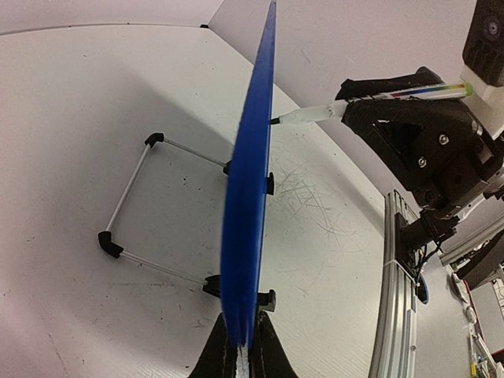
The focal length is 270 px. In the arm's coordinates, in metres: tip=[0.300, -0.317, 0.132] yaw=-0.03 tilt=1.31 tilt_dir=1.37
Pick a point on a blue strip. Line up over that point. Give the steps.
Blue strip: pixel (246, 197)
Where the gripper would land: (153, 354)
Offset right in the picture ≈ -0.034 m (as if seen from straight overhead; perspective puts the point's pixel right of the landing spot)
Offset up in the picture ≈ 0.005 m
Picture right, in the arm's axes = (cos(yaw), sin(yaw)) = (cos(-0.03), sin(-0.03)) = (1.000, -0.030)
Picture up, in the arm's axes = (-sin(yaw), cos(yaw)) = (0.030, 1.000)
Move = offset right × picture right + offset up × picture up = -0.034 × (1.000, -0.030) + 0.005 × (0.030, 1.000) = (-0.034, 0.006) m
Target = tip + move = (0.300, -0.317) + (-0.034, 0.006) = (0.266, -0.311) m
Distance to move = √((-0.034)² + 0.006²) = 0.035 m
Lined up before moving (within 0.02 m)? 0.035 ≥ 0.02, so no
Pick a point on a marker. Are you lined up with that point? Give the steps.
Marker: pixel (333, 110)
Where the gripper would land: (153, 354)
Offset right in the picture ≈ 0.018 m
Offset up in the picture ≈ 0.093 m
Picture right, in the arm's axes = (cos(yaw), sin(yaw)) = (cos(-0.03), sin(-0.03)) = (1.000, -0.030)
Picture up, in the arm's axes = (-sin(yaw), cos(yaw)) = (0.030, 1.000)
Move = offset right × picture right + offset up × picture up = 0.018 × (1.000, -0.030) + 0.093 × (0.030, 1.000) = (0.021, 0.092) m
Target = tip + move = (0.300, -0.317) + (0.021, 0.092) = (0.321, -0.225) m
Distance to move = √(0.021² + 0.092²) = 0.094 m
Lined up (within 0.02 m)? 0.094 ≥ 0.02, so no
